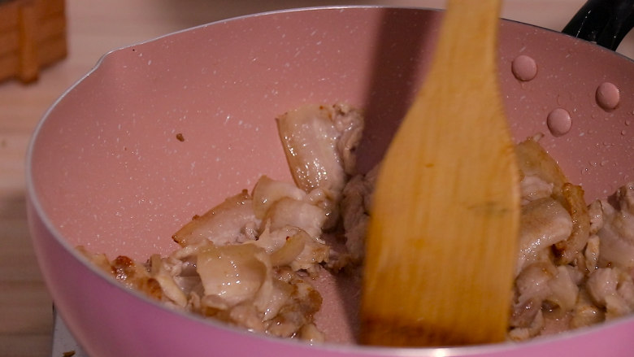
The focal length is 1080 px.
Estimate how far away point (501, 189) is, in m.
0.339
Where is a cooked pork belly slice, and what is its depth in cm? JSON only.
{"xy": [322, 148], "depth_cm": 44.7}
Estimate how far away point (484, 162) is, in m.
0.341
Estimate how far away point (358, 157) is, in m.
0.458
